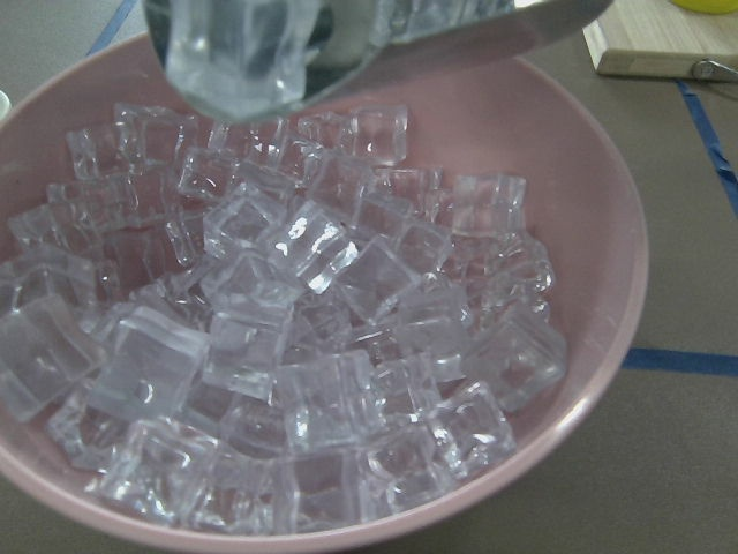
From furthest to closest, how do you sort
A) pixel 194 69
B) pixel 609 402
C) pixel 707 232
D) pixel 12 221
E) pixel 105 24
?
pixel 105 24
pixel 707 232
pixel 609 402
pixel 12 221
pixel 194 69

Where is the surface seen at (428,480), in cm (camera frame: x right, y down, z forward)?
(1.6, 5.3, 14.3)

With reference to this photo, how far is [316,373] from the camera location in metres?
0.163

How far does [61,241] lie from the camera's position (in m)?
0.180

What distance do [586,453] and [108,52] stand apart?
0.776ft

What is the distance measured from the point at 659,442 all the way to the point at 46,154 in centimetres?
25.3

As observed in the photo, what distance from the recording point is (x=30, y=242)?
0.169m

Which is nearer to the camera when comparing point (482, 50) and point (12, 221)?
point (482, 50)

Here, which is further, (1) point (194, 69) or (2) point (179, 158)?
(2) point (179, 158)

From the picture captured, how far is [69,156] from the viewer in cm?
19.0

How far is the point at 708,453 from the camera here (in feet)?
0.697

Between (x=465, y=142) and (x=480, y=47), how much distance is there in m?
0.098

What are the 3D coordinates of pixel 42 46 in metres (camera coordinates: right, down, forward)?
(-0.228, -0.163, 0.372)

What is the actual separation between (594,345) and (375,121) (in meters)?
0.134

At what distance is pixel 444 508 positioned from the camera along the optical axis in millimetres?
110

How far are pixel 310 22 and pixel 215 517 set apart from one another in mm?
112

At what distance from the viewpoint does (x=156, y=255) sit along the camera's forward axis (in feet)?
0.672

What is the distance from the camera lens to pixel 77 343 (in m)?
0.154

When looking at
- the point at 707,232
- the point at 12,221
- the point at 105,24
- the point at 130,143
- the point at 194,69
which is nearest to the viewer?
the point at 194,69

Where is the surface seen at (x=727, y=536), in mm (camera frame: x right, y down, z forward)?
(131, 93, 194)

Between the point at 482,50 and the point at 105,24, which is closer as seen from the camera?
the point at 482,50

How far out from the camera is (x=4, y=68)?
356 millimetres

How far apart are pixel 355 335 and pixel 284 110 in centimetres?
8.5
